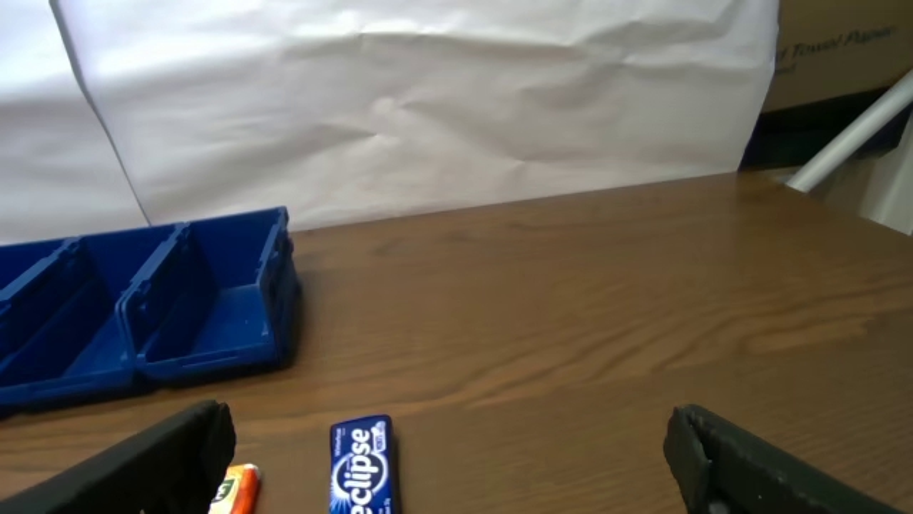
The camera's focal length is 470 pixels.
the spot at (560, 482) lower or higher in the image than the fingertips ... Lower.
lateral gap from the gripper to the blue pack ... Left by 2 inches.
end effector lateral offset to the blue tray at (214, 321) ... Left by 9 inches.
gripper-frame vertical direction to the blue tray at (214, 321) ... Down.
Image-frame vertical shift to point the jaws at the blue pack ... Down.
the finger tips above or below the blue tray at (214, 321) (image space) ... Below.
